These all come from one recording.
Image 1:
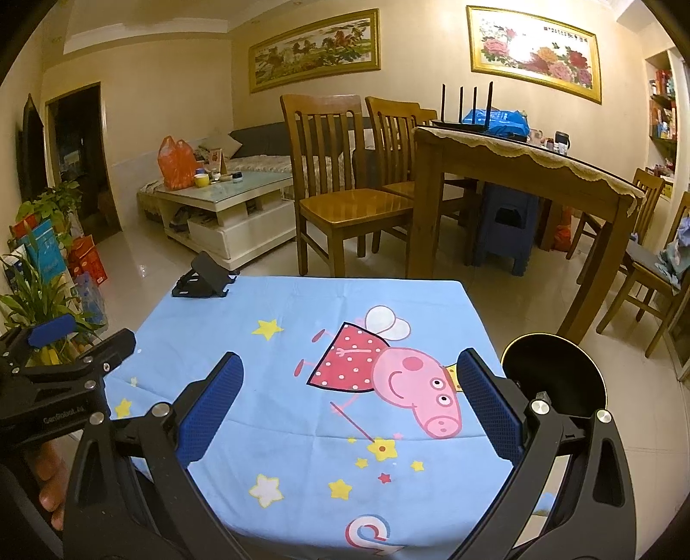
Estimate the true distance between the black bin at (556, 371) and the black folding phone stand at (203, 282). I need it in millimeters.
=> ~751 mm
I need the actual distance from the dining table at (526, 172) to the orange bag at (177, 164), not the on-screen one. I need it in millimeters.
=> ~2052 mm
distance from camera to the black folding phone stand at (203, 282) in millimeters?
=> ~510 mm
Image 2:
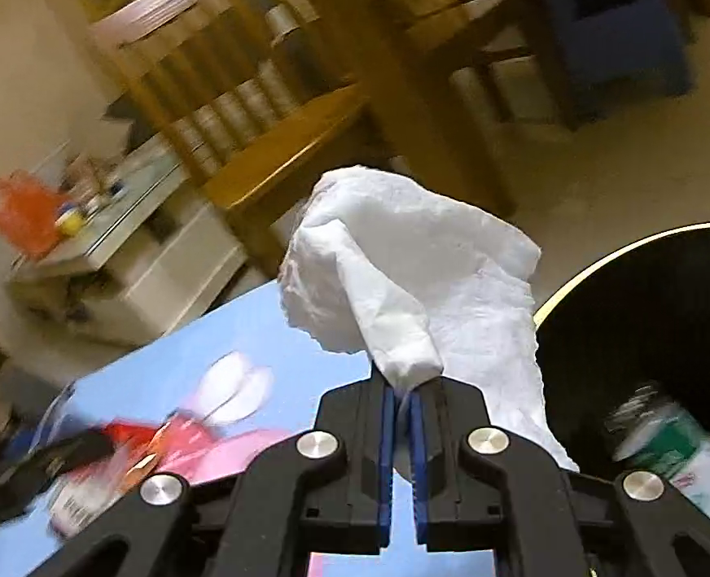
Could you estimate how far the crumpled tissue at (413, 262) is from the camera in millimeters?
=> ~128 mm
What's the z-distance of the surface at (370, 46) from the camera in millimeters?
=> ~747 mm
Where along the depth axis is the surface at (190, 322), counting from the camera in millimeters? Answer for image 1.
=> ~423 mm
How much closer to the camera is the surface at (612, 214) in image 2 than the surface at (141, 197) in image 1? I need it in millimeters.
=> 1259 mm
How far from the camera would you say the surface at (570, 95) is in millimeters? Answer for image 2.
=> ~1243 mm
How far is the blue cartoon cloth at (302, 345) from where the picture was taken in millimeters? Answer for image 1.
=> ~387 mm
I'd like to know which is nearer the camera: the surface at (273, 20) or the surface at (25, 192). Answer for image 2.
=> the surface at (273, 20)
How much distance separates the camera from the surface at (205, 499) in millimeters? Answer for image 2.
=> ~78 mm
